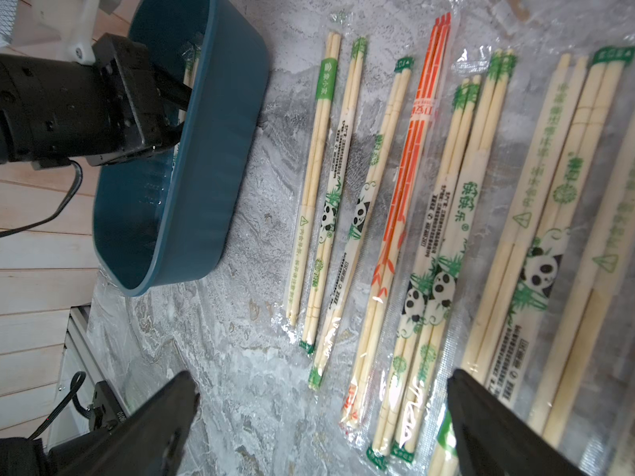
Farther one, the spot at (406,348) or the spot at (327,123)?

the spot at (327,123)

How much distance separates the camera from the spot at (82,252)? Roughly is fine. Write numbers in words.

fifty-two centimetres

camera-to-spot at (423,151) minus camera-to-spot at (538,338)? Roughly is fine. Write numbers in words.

three centimetres

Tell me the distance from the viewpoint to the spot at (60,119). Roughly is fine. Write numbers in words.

sixteen centimetres

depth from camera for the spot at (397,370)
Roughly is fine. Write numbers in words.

fifteen centimetres

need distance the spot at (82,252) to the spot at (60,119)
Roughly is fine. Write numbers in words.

forty-eight centimetres

